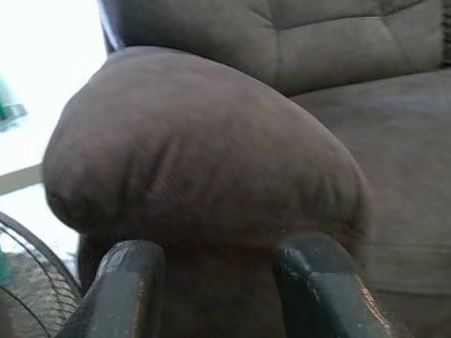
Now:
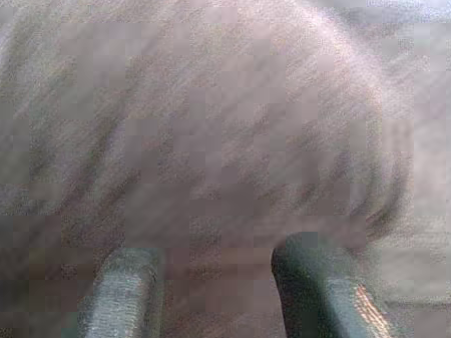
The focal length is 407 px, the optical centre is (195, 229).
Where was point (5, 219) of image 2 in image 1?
[159, 212]
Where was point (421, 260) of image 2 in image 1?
[397, 262]
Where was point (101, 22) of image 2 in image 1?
[204, 129]
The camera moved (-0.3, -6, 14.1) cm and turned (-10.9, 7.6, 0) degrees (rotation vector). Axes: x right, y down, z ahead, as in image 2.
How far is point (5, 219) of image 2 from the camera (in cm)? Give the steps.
Same point in image 1: (159, 212)
Lens distortion: small
With the camera's turn undone = (159, 212) rotated by (10.9, -7.6, 0) degrees = (102, 132)
Shift in x = 102 - 5 = 97 px
Pixels from centre = 102 - 195 = -93 px
Depth = (focal length * move right - pixels from centre * move ahead) / shift = (407 * (-0.3) - (-93) * 14.1) / 97 = (-122.1 - (-1311.3)) / 97 = 1189.2 / 97 = 12.3 cm
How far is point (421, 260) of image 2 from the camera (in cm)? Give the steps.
Same point in image 1: (397, 262)
Lens distortion: small
With the camera's turn undone = (397, 262) rotated by (10.9, -7.6, 0) degrees = (334, 185)
Shift in x = 334 - 421 = -87 px
Pixels from centre = 334 - 195 = 139 px
Depth = (focal length * move right - pixels from centre * move ahead) / shift = (407 * (-0.3) - 139 * 14.1) / (-87) = (-122.1 - 1959.9) / (-87) = -2082 / (-87) = 23.9 cm
